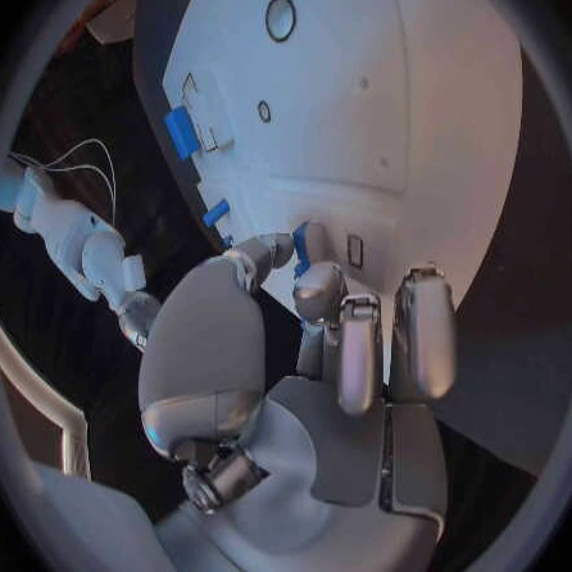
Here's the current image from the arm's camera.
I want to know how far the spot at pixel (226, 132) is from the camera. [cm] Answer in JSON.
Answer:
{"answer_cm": 13.8}
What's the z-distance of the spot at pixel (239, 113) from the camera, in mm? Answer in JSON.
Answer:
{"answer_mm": 116}
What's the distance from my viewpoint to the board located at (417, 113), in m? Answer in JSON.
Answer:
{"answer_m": 0.044}
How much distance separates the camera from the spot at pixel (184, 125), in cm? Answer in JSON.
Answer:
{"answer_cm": 17.4}
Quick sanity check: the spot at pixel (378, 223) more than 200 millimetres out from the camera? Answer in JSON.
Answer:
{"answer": false}
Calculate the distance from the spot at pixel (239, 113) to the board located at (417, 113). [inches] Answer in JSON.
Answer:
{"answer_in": 5.2}
